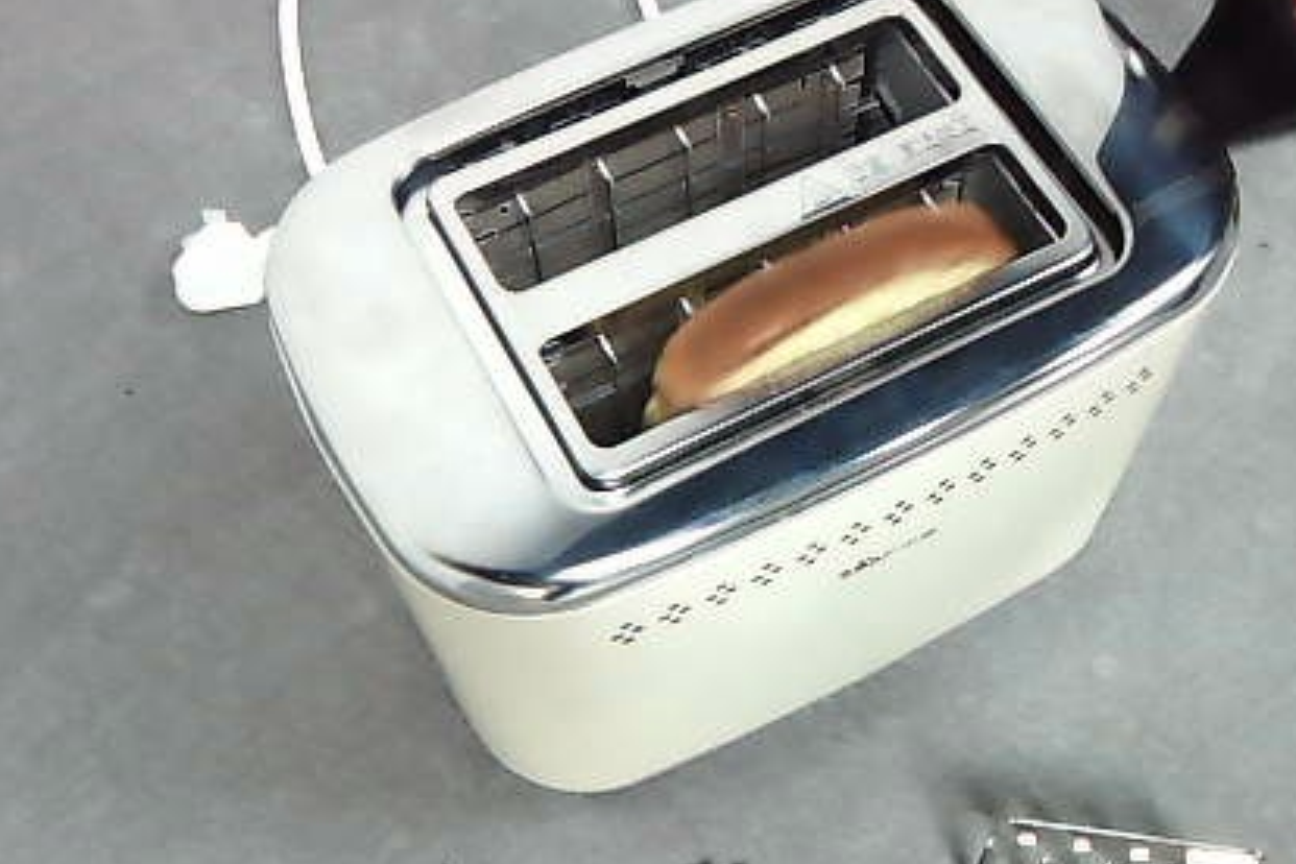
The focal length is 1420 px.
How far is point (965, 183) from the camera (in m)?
0.394
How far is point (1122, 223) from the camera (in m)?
0.376
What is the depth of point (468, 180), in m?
0.384
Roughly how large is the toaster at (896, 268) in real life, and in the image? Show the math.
Real size ≈ 24.5 cm
Endpoints: (371, 532), (1188, 123)
Apparent size = sqrt((1188 - 371)^2 + (532 - 123)^2) = 914 px
